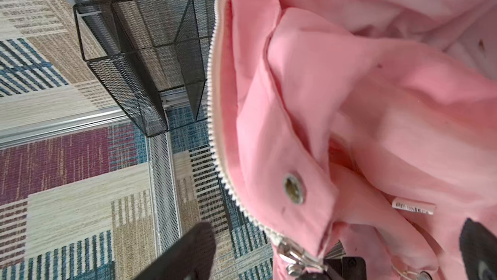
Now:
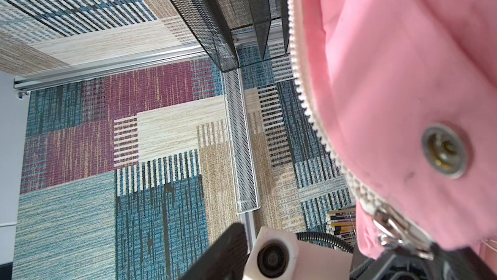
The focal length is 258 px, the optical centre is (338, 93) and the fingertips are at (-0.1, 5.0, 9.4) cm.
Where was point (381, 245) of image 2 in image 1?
[289, 275]
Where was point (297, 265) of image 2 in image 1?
out of view
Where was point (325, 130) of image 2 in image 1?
[235, 188]
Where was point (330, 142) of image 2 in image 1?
[239, 198]
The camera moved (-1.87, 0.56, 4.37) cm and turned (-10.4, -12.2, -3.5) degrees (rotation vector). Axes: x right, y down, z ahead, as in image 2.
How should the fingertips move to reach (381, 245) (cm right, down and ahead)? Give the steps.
Match in image 1: (289, 275)
Lens distortion: small
Corrected for the turn = (289, 275) rotated by (10.4, 12.2, 3.5) degrees = (338, 208)
Shift in x = 338 - 381 = -43 px
Pixels from centre = 338 - 338 = 0 px
Depth = (focal length * move right - pixels from centre * move ahead) / shift = (258 * (-1.87) - 0 * 4.37) / (-43) = (-482.46 - 0) / (-43) = -482.46 / (-43) = 11.2 cm
Right of the camera: about 1.9 cm
Down from the camera: about 6.2 cm
Offset = (right, down, depth) - fingertips = (1.9, 6.2, 11.2) - (-0.1, 5.0, 9.4) = (2.0, 1.2, 1.8) cm
Would the fingertips close on that exact spot? no
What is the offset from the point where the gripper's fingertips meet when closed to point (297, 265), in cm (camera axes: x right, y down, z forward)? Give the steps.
Match in image 1: out of view, so can't triangulate
Depth by eye: about 18.1 cm
Right of the camera: about -2.9 cm
Down from the camera: about 11.3 cm
Offset = (right, down, depth) - fingertips = (-2.9, 11.3, 18.1) - (-0.1, 5.0, 9.4) = (-2.8, 6.3, 8.7) cm
Would the fingertips close on that exact spot? no
